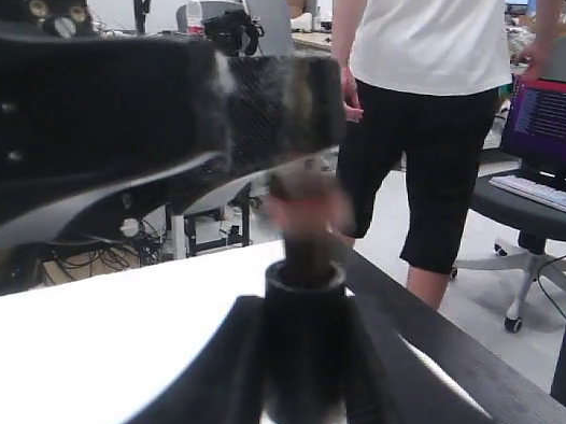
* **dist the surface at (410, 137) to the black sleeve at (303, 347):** 129.1 cm
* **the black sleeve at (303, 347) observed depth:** 10.8 cm
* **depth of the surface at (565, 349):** 135.4 cm
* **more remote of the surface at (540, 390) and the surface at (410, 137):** The surface at (410, 137)
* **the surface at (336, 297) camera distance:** 10.8 cm
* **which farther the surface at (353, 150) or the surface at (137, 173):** The surface at (353, 150)
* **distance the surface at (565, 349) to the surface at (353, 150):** 74.7 cm
